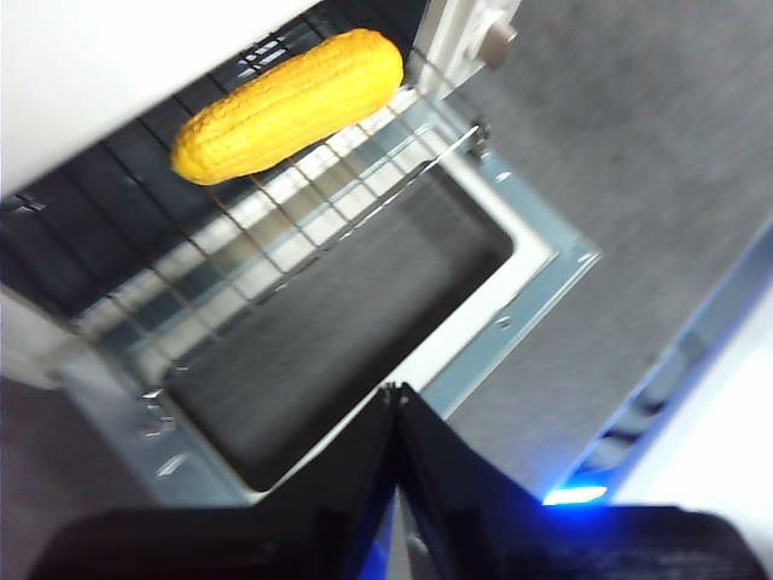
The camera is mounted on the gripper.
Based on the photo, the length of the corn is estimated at 138 mm.
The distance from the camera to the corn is 292 mm.
